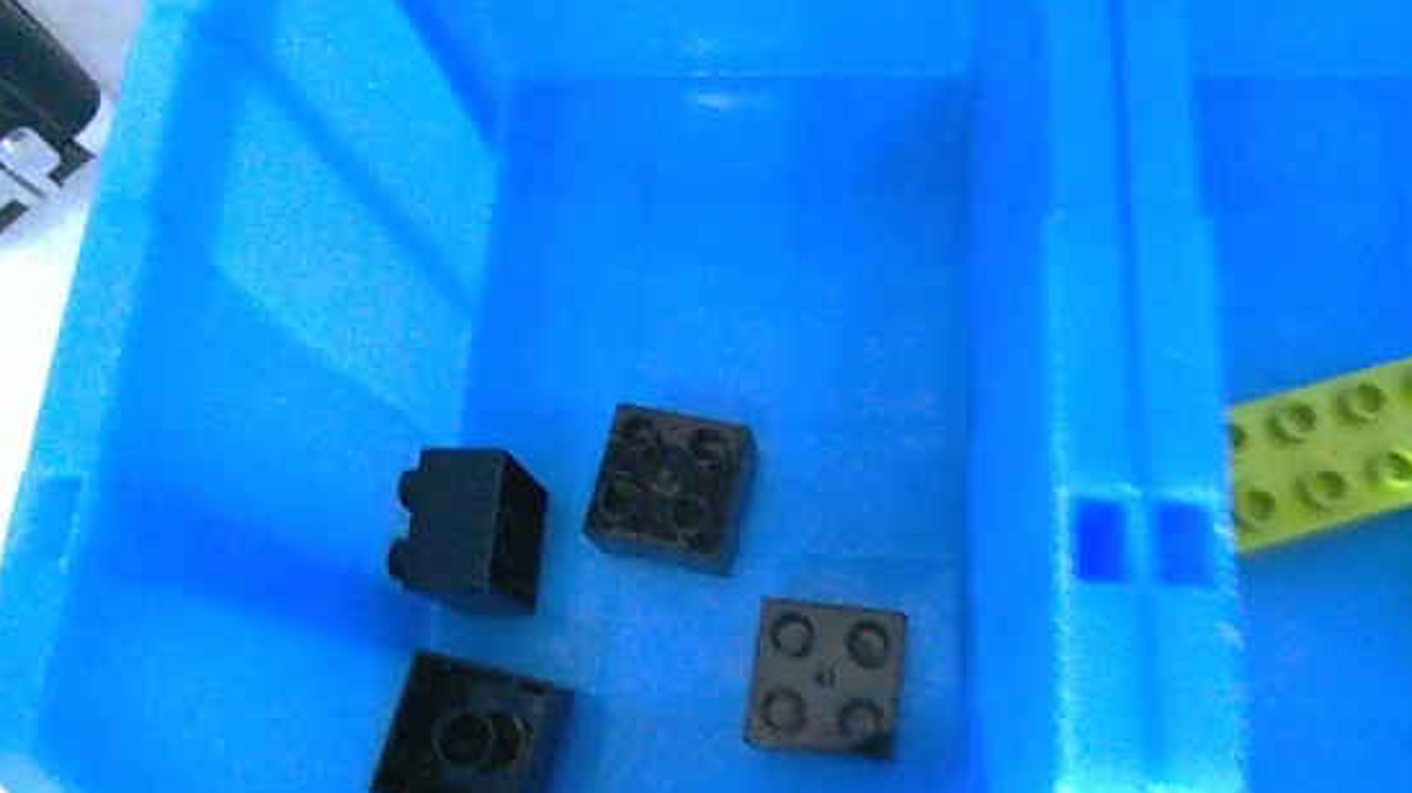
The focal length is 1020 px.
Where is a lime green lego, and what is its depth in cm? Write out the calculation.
Position in the image: (1374, 441)
Opposite edges: (1334, 379), (1373, 515)
Size in pixels = √((1373 - 1334)² + (515 - 379)²) = 141 px
Physical size ≈ 3.1 cm
Distance from the camera = focal length × physical size / size in pixels = 1020 × 3.1 / 141 = 22.4 cm
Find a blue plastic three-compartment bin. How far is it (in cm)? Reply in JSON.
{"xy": [957, 191], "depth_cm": 26.4}
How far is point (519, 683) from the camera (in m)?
0.22
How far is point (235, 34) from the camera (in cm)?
18.1
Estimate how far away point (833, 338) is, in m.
0.26
